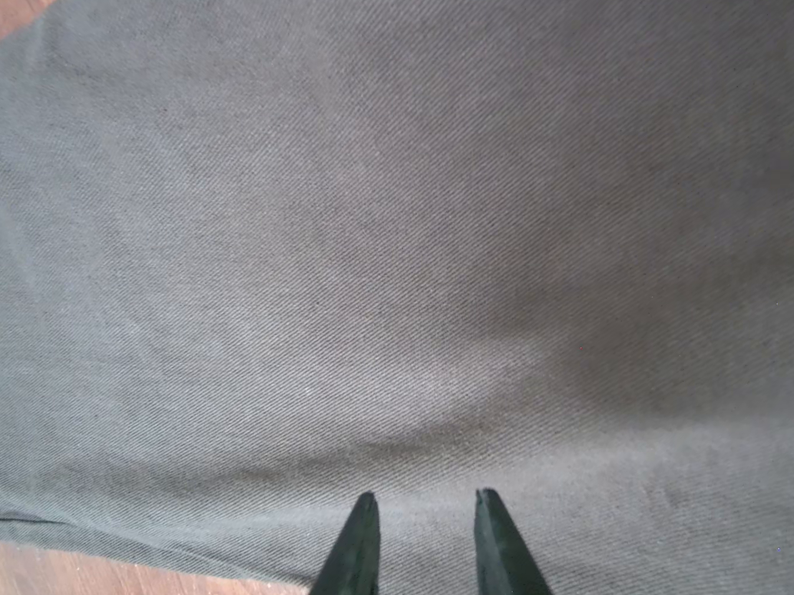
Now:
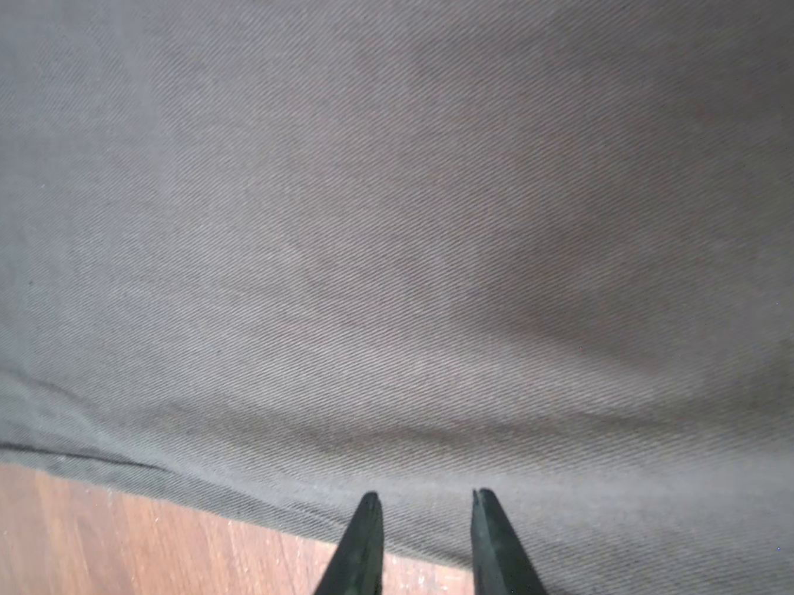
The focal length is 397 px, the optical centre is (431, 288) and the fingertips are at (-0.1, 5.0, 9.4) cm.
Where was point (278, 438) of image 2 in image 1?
[146, 489]
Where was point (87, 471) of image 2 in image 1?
[11, 533]
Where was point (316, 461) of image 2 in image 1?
[173, 506]
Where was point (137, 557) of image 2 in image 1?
out of view
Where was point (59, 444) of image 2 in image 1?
out of view
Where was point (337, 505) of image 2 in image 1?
[205, 542]
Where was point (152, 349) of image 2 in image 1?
[44, 419]
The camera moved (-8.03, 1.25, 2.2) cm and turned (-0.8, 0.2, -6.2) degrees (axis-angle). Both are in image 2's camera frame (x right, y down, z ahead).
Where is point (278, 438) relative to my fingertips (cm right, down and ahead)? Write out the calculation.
Match in image 1: (146, 489)
Lens distortion: small
Corrected for the turn = (146, 489) rotated by (0.8, -0.2, 6.2) degrees = (126, 451)
Parallax in x = 126 − 278 = -152 px
Pixels from centre = 126 − 431 = -305 px
Depth = (focal length × move right − pixels from centre × move ahead) / parallax = (397 × (-8.03) − (-305) × 2.2) / (-152) = (-3187.91 − (-671)) / (-152) = -2516.91 / (-152) = 16.6 cm
Right of the camera ≈ -6.4 cm
Down from the camera ≈ 5.9 cm
From the fingertips = (right, down, depth) − fingertips = (-6.4, 5.9, 16.6) − (-0.1, 5.0, 9.4) = (-6.3, 0.9, 7.2) cm
Is that point where the fingertips would close? no
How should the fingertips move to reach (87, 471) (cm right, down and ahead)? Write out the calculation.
Match in image 1: (11, 533)
Lens distortion: small
Corrected for the turn = (11, 533) rotated by (0.8, -0.2, 6.2) degrees = (-12, 480)
Parallax in x = -12 − 87 = -99 px
Pixels from centre = -12 − 431 = -443 px
Depth = (focal length × move right − pixels from centre × move ahead) / parallax = (397 × (-8.03) − (-443) × 2.2) / (-99) = (-3187.91 − (-974.6)) / (-99) = -2213.31 / (-99) = 22.4 cm
Right of the camera ≈ -19.4 cm
Down from the camera ≈ 9.7 cm
From the fingertips = (right, down, depth) − fingertips = (-19.4, 9.7, 22.4) − (-0.1, 5.0, 9.4) = (-19.3, 4.7, 13.0) cm
Is that point where the fingertips would close? no
